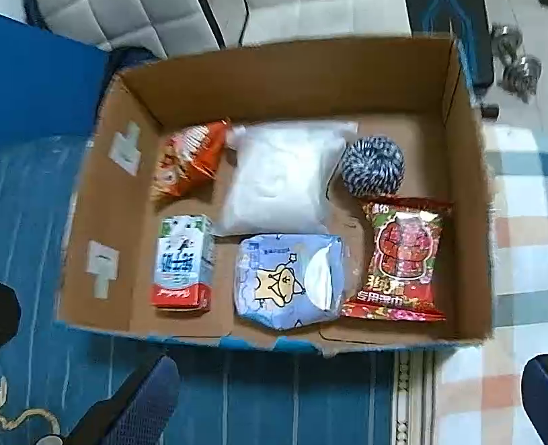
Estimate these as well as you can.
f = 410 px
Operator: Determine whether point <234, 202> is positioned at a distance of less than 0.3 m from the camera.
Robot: Nope
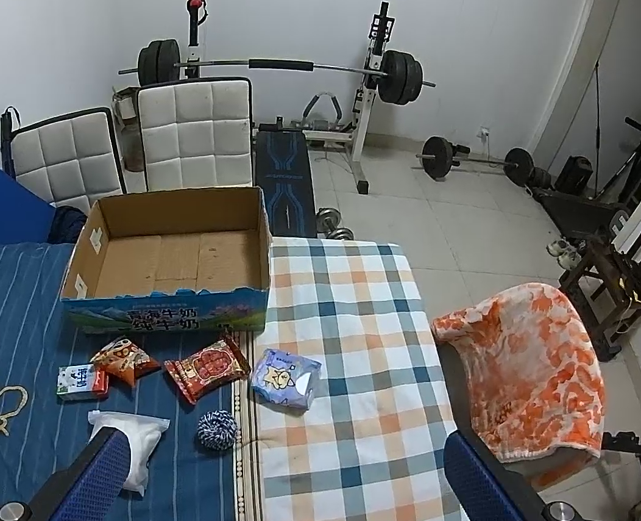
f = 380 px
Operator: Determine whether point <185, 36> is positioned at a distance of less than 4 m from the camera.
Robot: Yep
